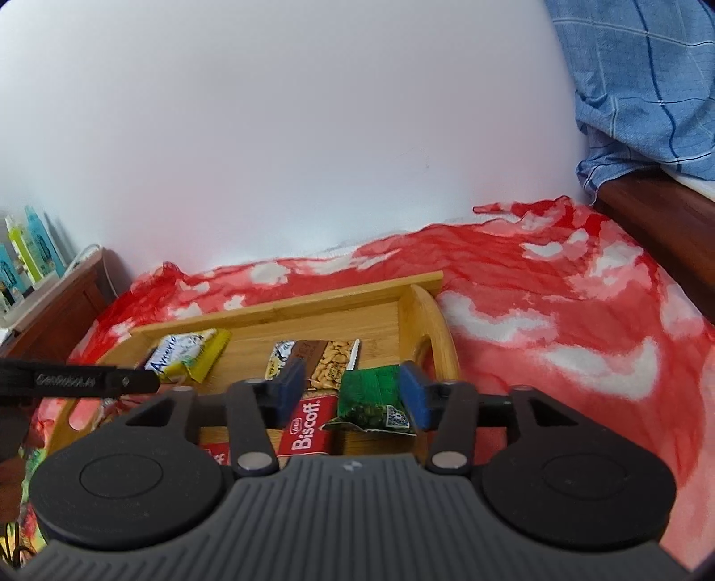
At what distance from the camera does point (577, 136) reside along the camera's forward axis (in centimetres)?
39.8

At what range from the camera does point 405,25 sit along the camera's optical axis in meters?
0.36

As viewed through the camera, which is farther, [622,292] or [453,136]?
[453,136]

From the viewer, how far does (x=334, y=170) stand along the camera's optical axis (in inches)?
19.33

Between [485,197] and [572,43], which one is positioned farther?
[485,197]

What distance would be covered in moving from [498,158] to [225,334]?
0.44 m

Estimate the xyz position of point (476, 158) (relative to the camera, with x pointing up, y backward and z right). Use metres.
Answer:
(0.189, -0.451, 0.184)

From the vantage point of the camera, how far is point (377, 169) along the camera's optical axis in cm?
48.3

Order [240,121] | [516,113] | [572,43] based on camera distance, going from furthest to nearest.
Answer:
1. [240,121]
2. [516,113]
3. [572,43]

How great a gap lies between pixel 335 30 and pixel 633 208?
0.46 meters

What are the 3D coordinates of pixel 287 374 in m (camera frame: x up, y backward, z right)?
(-0.031, -0.111, -0.023)

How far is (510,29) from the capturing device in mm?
333

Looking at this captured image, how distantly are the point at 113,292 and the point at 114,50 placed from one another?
0.54 metres

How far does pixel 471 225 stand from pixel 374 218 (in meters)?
0.16

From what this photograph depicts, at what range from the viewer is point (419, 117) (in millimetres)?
432

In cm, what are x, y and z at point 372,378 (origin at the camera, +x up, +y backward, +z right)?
(-5.6, -19.5, 1.1)

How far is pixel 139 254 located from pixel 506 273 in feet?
2.28

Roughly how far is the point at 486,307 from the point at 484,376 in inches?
3.09

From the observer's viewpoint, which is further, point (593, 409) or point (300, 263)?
point (300, 263)

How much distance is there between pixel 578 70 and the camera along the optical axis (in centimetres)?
29.8

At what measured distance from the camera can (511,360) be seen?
0.21 m

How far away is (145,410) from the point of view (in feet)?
0.23

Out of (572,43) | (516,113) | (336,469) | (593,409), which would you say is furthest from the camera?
(516,113)
